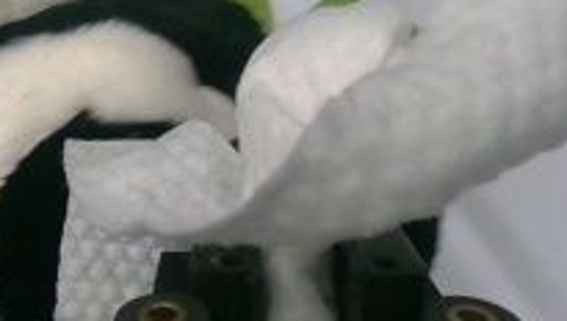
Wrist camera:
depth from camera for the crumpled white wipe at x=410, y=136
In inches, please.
roughly 2.8 in
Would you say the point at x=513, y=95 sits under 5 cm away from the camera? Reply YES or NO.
NO
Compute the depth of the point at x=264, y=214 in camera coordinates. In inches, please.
roughly 3.1 in
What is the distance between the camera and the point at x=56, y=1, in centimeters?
roughly 16.1 cm
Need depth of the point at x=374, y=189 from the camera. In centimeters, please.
roughly 7.4 cm
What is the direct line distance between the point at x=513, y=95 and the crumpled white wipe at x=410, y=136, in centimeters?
roughly 1.2 cm
